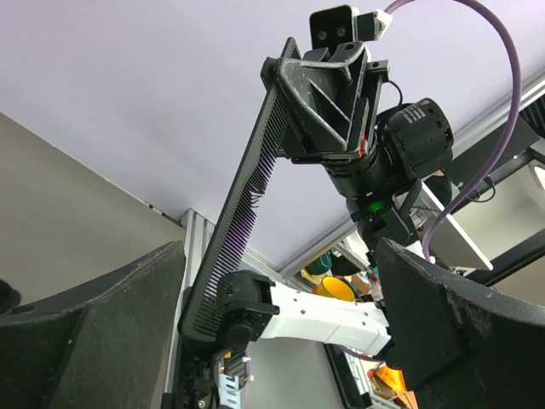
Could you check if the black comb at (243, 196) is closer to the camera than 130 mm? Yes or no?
no
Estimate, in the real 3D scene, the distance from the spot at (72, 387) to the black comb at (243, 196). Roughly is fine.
113 mm
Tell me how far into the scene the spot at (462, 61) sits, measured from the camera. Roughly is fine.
618 mm
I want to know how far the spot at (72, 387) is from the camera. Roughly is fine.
72 mm
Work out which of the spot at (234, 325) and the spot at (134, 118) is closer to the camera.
the spot at (234, 325)
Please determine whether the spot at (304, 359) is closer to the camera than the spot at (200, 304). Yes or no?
no
